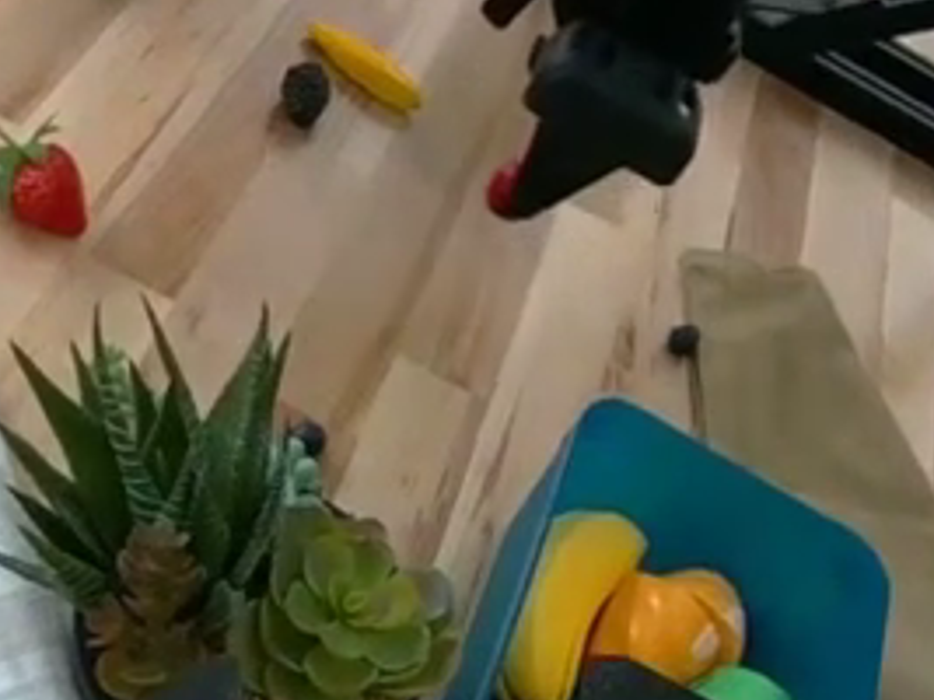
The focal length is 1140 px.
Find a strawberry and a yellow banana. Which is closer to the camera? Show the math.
Strawberry: pixel (36, 176), depth: about 42.3 cm
Yellow banana: pixel (365, 64), depth: about 54.1 cm
Depths: 42.3 < 54.1
Answer: strawberry
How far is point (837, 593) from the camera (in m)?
0.41
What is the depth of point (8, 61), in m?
0.48
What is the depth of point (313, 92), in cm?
51.9
